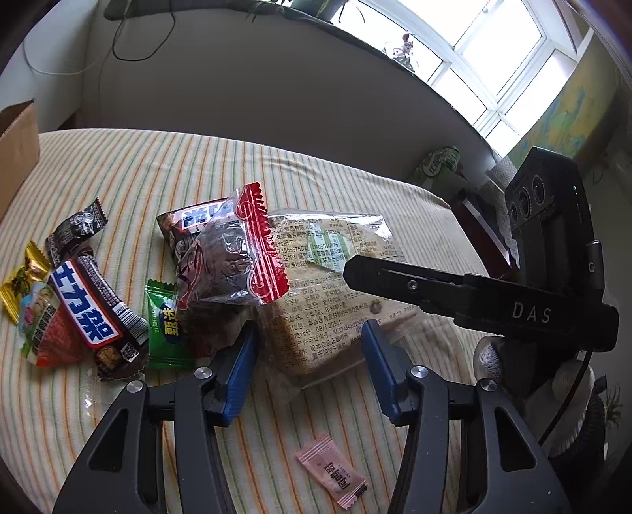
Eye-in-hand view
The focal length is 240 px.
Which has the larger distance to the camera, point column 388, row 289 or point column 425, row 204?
Point column 425, row 204
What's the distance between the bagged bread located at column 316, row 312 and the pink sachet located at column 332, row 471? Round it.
Approx. 3 inches
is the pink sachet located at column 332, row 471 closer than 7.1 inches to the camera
Yes
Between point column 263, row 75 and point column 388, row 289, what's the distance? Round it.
Approx. 23 inches
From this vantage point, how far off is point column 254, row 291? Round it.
Approx. 3 inches
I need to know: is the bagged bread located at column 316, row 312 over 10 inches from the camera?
No
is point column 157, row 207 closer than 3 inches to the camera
No
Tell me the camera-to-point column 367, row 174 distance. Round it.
Approx. 12 inches
